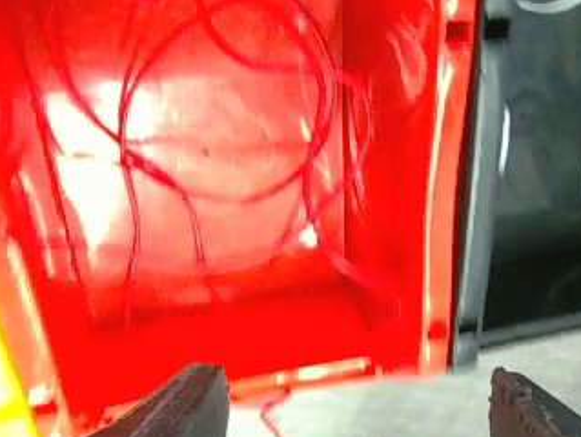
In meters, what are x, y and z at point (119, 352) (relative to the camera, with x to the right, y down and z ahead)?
(-0.061, 0.048, 0.261)

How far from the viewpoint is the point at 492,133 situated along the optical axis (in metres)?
0.18

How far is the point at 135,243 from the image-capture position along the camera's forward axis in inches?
10.25

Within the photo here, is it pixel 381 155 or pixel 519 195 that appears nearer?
pixel 381 155

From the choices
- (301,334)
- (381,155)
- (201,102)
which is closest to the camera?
(381,155)

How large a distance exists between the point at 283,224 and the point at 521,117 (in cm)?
9.9

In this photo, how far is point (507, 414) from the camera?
119 mm

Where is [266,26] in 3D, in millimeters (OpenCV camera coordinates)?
(-7, -60, 236)

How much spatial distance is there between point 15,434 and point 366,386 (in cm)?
16.8

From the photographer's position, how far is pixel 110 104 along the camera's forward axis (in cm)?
23.7

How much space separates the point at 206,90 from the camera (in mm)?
241

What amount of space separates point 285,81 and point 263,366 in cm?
9.8

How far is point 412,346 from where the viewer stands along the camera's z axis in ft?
0.71

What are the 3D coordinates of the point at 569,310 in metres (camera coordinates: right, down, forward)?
(0.111, 0.036, 0.272)

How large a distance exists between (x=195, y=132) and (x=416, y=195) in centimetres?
8.7

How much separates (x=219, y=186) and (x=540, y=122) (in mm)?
123

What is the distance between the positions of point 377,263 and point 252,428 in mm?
122

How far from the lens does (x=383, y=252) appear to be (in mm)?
231

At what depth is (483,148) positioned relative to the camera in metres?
0.18

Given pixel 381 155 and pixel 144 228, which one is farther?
pixel 144 228

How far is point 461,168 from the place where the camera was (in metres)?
0.19

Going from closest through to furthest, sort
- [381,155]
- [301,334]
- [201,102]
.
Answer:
[381,155]
[201,102]
[301,334]

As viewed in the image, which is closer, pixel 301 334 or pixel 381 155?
pixel 381 155
